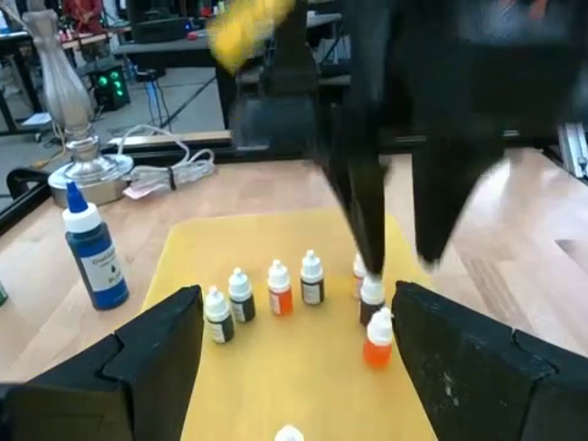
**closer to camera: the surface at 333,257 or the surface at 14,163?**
the surface at 333,257

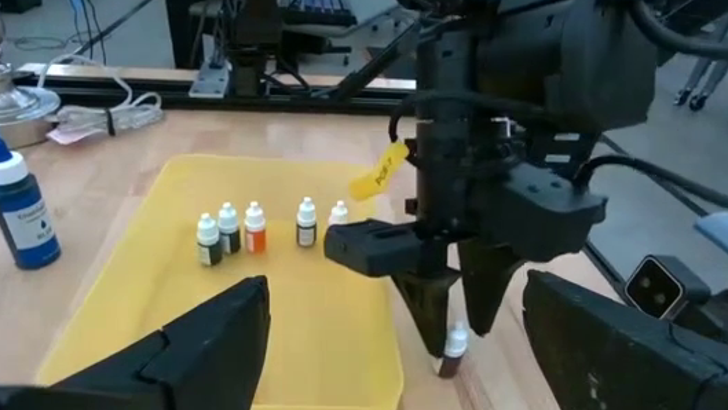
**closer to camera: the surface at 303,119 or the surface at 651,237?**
the surface at 303,119

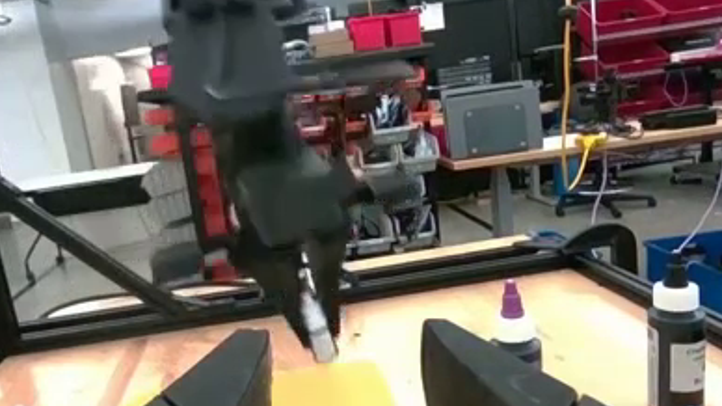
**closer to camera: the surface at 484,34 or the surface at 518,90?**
the surface at 518,90

